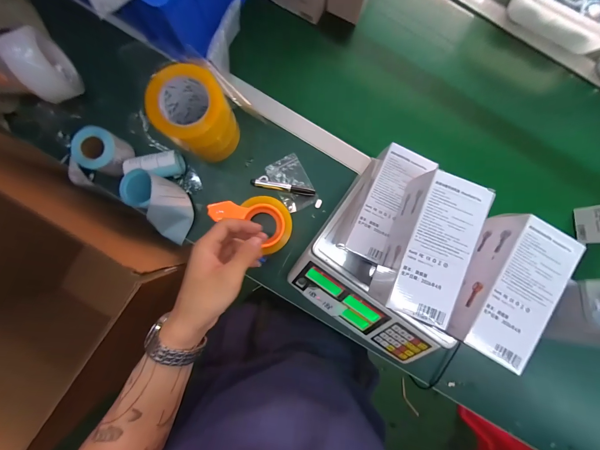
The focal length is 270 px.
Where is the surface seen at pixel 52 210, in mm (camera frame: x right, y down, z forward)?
(-379, -22, 407)

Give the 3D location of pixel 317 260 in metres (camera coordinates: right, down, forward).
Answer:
(0.030, 0.059, 0.447)

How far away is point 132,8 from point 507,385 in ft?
3.744

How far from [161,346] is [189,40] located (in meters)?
0.493

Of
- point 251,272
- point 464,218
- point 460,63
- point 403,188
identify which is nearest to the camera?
point 464,218

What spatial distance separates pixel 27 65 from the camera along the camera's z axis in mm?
410

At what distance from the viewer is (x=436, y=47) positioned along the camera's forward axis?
1.903 ft

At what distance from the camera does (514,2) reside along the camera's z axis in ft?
1.799

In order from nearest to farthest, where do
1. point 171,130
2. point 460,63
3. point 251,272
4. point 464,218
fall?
1. point 464,218
2. point 171,130
3. point 251,272
4. point 460,63

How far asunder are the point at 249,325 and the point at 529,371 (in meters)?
0.716

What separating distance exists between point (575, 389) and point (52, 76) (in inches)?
47.14

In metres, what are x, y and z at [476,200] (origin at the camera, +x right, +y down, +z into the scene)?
(0.196, -0.027, 0.295)

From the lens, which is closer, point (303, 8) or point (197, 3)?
point (197, 3)

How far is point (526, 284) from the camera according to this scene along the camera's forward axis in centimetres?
29.3

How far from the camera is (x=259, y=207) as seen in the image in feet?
1.585

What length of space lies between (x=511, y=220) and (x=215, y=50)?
1.783 ft

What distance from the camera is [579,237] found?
0.546 metres

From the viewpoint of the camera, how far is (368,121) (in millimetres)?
654

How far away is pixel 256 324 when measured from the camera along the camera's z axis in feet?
1.414

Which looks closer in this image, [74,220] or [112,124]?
[74,220]

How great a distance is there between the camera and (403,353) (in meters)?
0.486

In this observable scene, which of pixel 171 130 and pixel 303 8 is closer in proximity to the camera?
pixel 171 130

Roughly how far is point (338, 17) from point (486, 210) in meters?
0.510
